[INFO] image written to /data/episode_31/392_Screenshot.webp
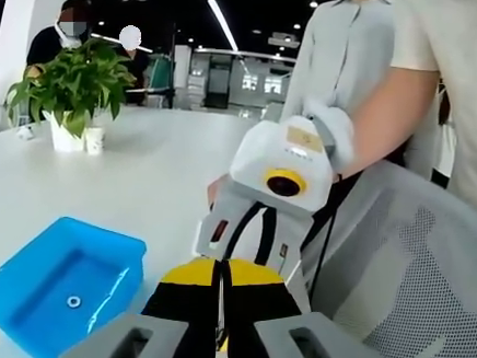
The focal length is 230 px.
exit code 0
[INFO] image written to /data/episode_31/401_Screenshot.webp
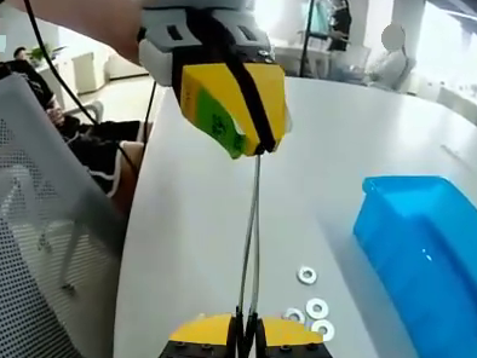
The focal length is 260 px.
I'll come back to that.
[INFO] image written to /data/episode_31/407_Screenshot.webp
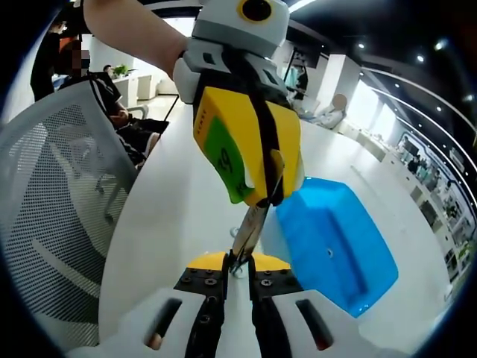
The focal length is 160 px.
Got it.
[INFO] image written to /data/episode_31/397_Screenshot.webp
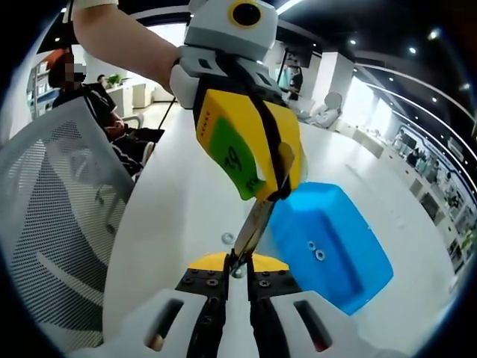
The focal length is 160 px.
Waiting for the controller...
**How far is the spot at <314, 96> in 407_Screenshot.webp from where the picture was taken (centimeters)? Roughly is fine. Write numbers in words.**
Three hundred fifty centimetres

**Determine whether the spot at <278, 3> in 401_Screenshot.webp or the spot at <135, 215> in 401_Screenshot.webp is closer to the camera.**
The spot at <135, 215> in 401_Screenshot.webp

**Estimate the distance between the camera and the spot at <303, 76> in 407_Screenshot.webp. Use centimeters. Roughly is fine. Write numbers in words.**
Two hundred three centimetres

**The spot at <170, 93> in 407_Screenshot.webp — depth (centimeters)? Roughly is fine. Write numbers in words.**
Three hundred sixty centimetres

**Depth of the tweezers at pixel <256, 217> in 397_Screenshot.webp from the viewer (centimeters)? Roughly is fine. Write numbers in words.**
Eight centimetres

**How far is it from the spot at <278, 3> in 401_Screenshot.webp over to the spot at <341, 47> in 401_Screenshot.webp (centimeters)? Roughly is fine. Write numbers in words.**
One hundred twenty-five centimetres

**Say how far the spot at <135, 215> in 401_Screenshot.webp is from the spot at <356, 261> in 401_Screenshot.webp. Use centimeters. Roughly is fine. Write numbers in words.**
Nineteen centimetres

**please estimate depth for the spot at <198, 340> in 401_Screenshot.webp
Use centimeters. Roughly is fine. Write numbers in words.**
Eight centimetres

